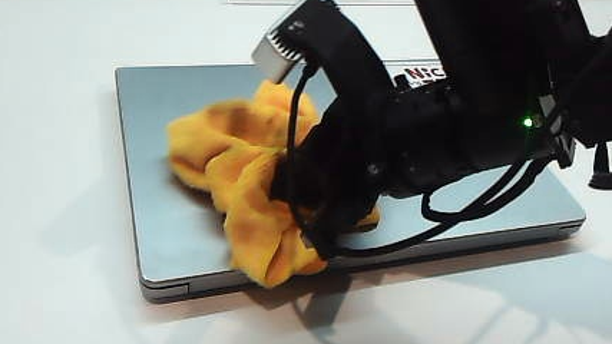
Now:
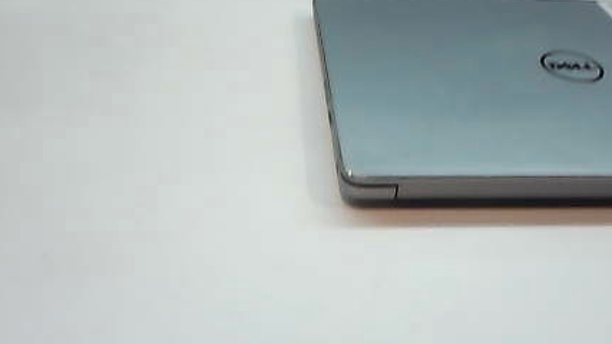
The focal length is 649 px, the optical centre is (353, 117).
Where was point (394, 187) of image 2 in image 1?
[186, 285]
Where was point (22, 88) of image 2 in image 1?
out of view
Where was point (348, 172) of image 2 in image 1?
[145, 278]
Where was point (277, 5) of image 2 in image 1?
[81, 79]
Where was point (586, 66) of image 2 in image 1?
hidden
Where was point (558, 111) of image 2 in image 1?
hidden
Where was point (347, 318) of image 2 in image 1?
out of view
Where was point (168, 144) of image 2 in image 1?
out of view
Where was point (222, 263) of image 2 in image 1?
out of view
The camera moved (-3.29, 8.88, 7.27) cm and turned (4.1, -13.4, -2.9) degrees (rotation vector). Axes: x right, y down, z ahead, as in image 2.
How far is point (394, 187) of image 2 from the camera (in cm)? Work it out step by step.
Same point in image 1: (186, 285)
Lens distortion: small
Corrected for the turn = (186, 285) rotated by (-4.1, 13.4, 2.9) degrees = (330, 324)
Shift in y = 324 − 187 = 137 px
Pixels from centre = 324 − 117 = 207 px
Depth = (focal length × move down − pixels from centre × move ahead) ÷ shift = (649 × 8.88 − 207 × 7.27) ÷ 137 = (5763.12 − 1504.89) ÷ 137 = 4258.23 ÷ 137 = 31.1 cm
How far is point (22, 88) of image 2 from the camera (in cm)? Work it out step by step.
Same point in image 1: out of view, so can't triangulate
Depth by eye ≈ 38.2 cm
